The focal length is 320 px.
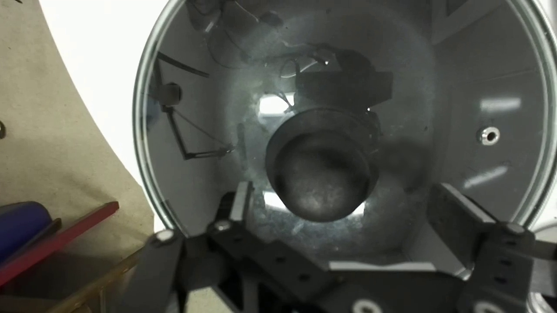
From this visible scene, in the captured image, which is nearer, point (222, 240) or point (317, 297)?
point (317, 297)

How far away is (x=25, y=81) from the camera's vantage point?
3.954ft

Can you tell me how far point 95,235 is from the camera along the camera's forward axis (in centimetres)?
137.1

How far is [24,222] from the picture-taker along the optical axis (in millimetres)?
1239

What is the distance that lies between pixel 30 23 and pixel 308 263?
146.1 cm

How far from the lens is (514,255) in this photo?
3.69 inches

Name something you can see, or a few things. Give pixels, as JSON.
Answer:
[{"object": "round knob", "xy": [322, 174]}, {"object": "lid", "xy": [404, 78]}]

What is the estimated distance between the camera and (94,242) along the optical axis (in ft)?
4.533

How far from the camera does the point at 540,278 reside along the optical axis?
4.53 inches

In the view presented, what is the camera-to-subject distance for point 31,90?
47.72 inches

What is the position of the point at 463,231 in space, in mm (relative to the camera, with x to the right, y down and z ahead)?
(75, 30, 131)

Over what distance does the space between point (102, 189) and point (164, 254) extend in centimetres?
137.5

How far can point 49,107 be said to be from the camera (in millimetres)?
1220

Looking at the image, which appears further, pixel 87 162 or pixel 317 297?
pixel 87 162

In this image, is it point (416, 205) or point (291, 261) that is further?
point (416, 205)

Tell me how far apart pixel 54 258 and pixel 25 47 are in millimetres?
914

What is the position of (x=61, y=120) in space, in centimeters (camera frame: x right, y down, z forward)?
(-84.0, -14.5, 122.8)

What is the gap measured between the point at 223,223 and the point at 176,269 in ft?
0.083
